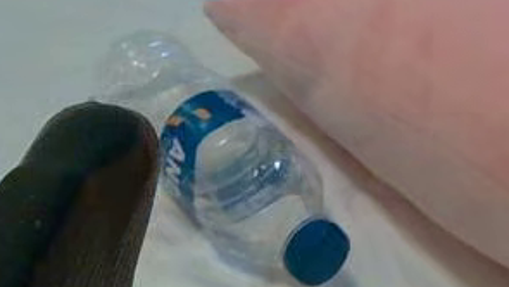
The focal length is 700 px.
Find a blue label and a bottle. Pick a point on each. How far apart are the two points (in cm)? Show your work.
Blue label: at (209, 109), depth ≈ 35.0 cm
Bottle: at (237, 175), depth ≈ 33.5 cm
Offset across the image ≈ 3.5 cm
Depth offset = 35.0 − 33.5 = 1.5 cm
Total distance = √(offset across the image² + depth offset²) = √(3.5² + 1.5²) = 3.8 cm
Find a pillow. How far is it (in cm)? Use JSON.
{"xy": [473, 33], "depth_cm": 28.2}
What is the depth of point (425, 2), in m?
0.309
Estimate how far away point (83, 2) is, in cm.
58.8
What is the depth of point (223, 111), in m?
0.349
